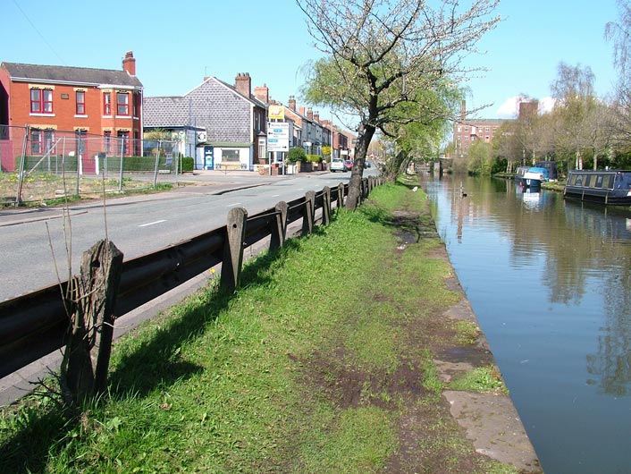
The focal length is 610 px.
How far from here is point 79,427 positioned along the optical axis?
3.48 m

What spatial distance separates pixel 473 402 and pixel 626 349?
14.6 feet

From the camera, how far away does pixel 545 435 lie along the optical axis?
572 cm

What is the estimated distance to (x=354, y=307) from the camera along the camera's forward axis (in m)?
7.99

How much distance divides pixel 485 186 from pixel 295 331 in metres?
63.0

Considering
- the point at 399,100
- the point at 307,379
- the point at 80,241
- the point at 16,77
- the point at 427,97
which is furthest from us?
the point at 16,77

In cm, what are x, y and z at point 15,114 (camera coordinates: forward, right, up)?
(4706, -2302, 937)

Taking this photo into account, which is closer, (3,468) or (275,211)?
(3,468)

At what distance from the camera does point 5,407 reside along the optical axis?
3848mm

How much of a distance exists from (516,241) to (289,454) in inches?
682

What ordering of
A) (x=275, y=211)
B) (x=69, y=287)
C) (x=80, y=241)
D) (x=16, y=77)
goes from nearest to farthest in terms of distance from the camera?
(x=69, y=287), (x=275, y=211), (x=80, y=241), (x=16, y=77)

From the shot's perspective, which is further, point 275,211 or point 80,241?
point 80,241

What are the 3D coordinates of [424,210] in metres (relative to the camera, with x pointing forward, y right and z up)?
(25.20, 4.46, 1.08)

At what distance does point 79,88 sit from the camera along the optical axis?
48031 mm

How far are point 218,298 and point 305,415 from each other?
221 cm

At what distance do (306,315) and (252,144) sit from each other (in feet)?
194

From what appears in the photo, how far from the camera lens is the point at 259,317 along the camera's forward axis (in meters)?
6.31

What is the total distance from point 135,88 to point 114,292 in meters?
48.1

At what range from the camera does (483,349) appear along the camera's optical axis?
6.59 m

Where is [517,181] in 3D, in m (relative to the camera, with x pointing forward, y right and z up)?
(76.50, 25.15, 6.86)

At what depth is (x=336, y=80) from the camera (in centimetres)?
2167

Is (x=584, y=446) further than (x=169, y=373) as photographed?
Yes

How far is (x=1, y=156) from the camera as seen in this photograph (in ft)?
66.8
